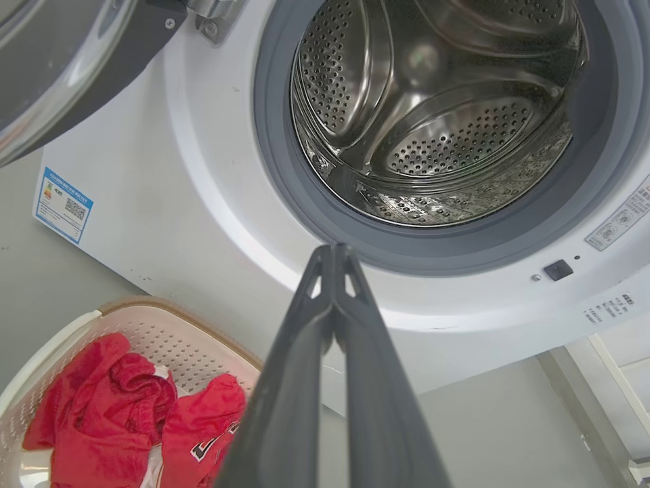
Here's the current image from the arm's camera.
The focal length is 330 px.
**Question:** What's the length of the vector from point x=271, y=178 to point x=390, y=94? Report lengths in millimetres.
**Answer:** around 388 mm

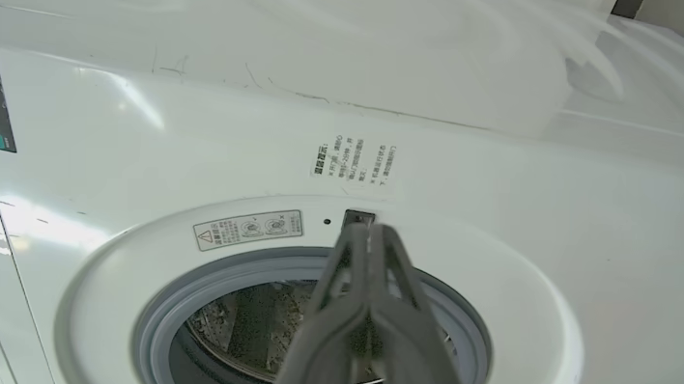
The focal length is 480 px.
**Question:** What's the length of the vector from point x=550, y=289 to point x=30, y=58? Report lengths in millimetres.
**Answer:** around 382 mm

